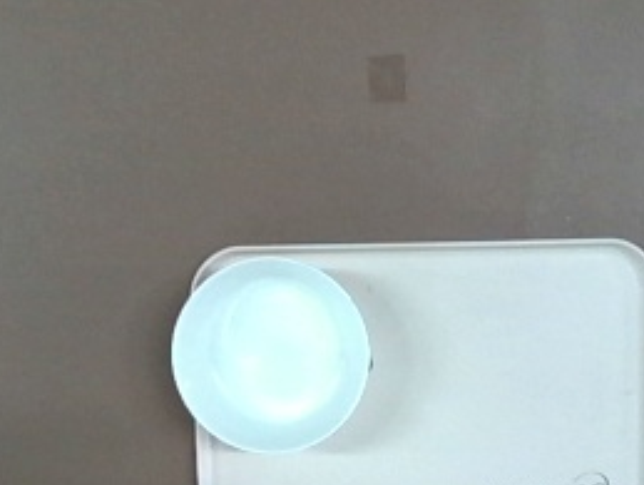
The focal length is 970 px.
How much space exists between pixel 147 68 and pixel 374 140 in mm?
152

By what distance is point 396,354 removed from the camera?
0.63 metres

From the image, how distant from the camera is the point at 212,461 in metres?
0.63

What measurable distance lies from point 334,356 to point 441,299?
82mm

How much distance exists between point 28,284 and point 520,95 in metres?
0.34

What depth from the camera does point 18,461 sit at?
0.63 metres

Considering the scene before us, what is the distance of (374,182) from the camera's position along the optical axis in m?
0.63

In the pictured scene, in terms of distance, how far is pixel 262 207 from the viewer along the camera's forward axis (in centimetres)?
63.5

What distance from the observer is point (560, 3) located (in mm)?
635

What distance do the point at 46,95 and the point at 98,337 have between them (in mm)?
158

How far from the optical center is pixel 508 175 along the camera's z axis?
63.4 centimetres

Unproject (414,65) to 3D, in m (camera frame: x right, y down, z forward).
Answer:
(0.059, -0.112, 0.635)

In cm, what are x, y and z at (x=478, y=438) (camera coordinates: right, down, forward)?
(10.4, 13.1, 63.0)

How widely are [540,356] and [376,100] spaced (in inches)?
7.80

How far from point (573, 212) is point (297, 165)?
0.18 meters

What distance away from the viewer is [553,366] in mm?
630

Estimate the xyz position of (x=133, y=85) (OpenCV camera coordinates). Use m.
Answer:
(-0.120, -0.099, 0.637)

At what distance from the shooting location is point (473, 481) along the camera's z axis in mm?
629
